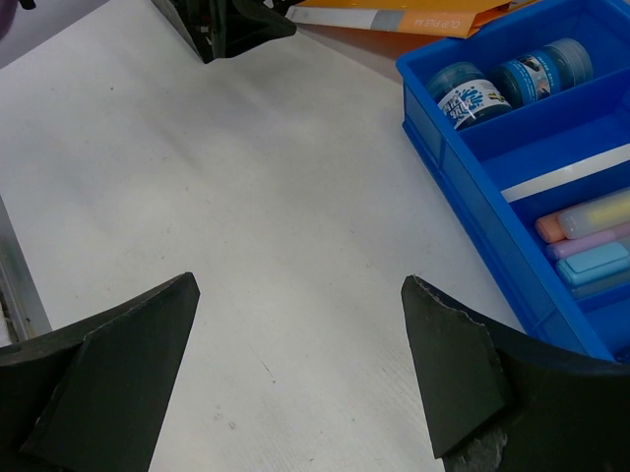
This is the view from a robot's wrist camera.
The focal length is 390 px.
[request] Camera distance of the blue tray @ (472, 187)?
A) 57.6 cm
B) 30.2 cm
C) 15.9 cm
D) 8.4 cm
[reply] B)
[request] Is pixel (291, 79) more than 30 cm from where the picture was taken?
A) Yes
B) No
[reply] A)
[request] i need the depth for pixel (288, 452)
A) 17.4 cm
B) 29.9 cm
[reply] B)
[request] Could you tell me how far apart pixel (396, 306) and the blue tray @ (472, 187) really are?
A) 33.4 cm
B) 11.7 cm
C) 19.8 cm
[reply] B)
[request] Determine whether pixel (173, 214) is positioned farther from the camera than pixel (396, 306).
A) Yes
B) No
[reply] A)
